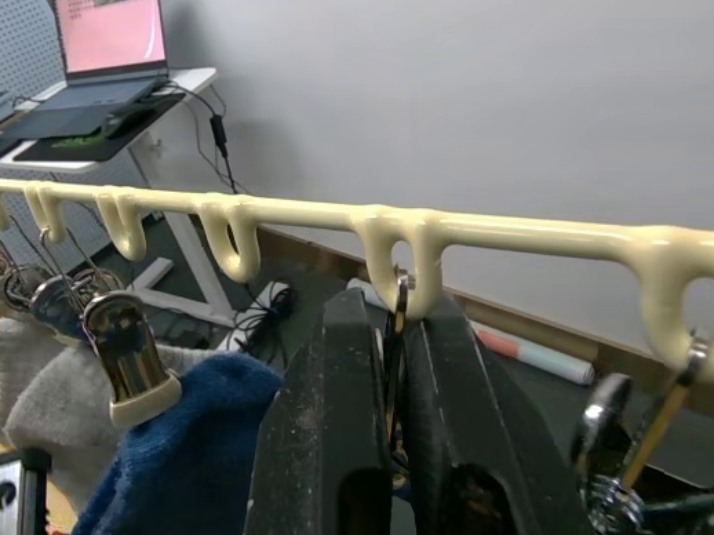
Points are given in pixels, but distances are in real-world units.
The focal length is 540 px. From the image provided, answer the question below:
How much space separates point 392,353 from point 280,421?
0.023 meters

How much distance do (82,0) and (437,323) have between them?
53.11 inches

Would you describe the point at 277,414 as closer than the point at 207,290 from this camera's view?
Yes

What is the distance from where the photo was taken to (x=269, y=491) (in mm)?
61

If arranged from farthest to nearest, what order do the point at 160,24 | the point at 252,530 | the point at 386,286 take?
the point at 160,24
the point at 386,286
the point at 252,530

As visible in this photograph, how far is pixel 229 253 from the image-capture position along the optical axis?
0.347ft

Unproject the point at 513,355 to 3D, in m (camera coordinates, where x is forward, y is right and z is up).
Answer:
(1.158, 0.327, -0.182)

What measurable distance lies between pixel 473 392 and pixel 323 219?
0.137 ft

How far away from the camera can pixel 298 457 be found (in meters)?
0.063

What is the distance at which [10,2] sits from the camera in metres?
1.272

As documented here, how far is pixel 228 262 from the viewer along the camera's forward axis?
10.7 centimetres

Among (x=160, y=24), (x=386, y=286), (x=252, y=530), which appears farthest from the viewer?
(x=160, y=24)

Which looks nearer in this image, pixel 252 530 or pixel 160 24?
pixel 252 530

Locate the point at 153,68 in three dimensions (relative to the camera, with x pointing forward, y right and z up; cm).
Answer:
(109.7, -42.7, 41.9)

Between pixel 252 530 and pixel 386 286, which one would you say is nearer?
pixel 252 530

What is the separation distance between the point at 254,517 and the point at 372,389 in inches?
0.80

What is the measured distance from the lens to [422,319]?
8.3 cm

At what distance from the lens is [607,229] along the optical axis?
0.235 feet

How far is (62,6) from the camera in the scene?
1149 millimetres

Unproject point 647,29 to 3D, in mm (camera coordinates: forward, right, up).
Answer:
(700, 378, 310)

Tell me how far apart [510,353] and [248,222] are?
113.2 centimetres

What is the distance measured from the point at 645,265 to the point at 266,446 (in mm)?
53

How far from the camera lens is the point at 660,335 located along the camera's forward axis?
79mm
